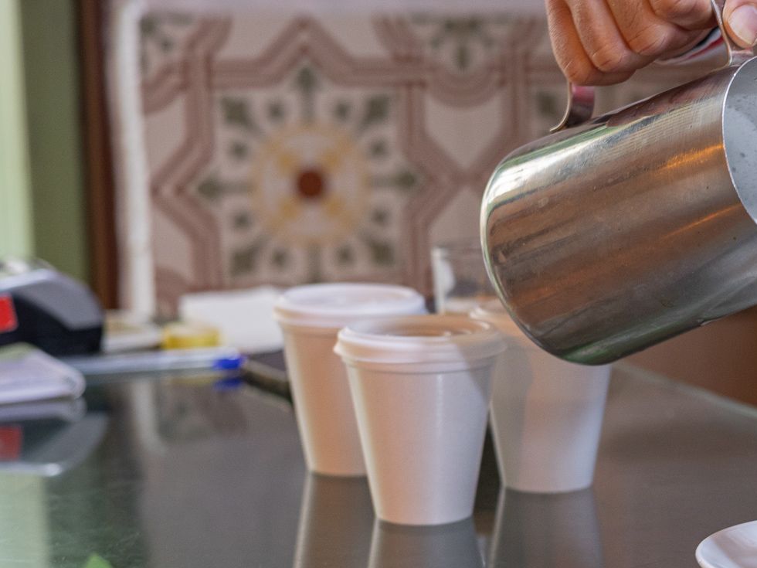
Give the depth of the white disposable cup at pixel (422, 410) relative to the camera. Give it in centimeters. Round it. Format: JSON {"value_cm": 93}
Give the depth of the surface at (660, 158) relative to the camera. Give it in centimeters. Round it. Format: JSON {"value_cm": 85}
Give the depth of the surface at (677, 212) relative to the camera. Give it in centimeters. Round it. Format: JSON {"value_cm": 85}
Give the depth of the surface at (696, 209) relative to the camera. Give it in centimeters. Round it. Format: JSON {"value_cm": 85}
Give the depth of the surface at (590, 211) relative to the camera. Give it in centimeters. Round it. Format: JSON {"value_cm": 88}
